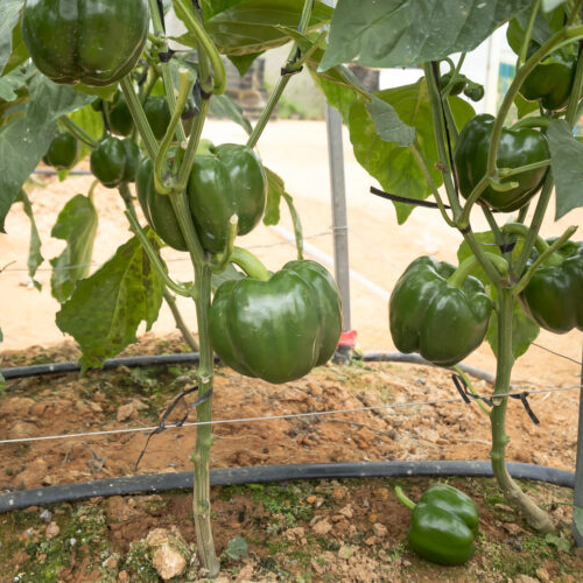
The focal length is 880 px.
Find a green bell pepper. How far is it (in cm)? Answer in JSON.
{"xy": [209, 197], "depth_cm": 55.8}
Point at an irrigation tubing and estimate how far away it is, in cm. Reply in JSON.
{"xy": [167, 482], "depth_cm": 76.9}
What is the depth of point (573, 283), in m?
0.664
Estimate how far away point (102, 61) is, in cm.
49.4
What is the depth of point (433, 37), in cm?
51.6
